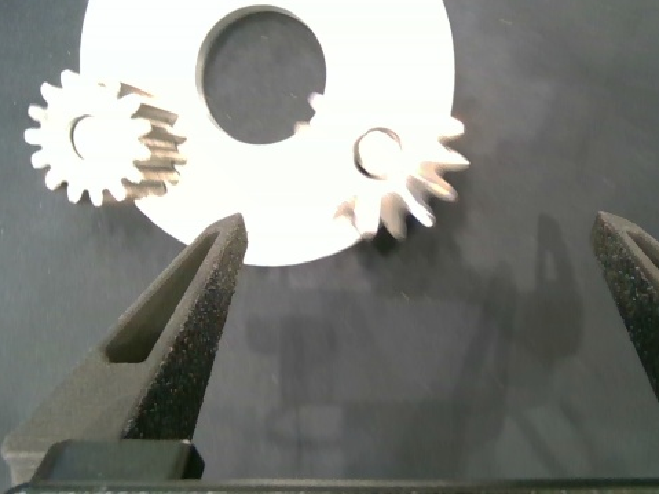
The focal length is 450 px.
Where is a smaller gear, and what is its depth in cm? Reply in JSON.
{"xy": [106, 141], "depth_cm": 14.4}
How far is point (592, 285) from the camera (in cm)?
17.4
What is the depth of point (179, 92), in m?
0.167
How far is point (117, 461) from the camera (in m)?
0.061
